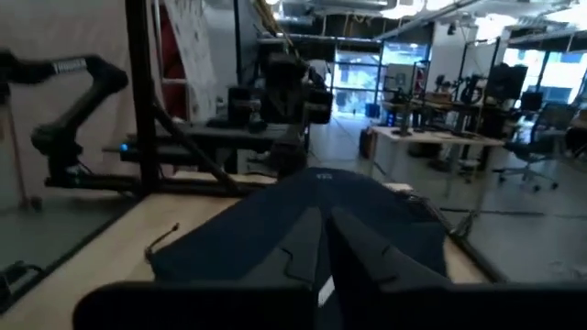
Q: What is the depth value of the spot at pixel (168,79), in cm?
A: The spot at pixel (168,79) sits about 226.9cm away.
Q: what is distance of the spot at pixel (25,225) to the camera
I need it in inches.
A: I'd estimate 78.8in.
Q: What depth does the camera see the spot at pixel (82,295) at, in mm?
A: Looks like 414mm.
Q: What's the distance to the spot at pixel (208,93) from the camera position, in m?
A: I'd estimate 2.632m.
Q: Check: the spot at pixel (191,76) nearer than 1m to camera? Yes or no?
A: no
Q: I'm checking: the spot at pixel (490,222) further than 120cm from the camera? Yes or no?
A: yes
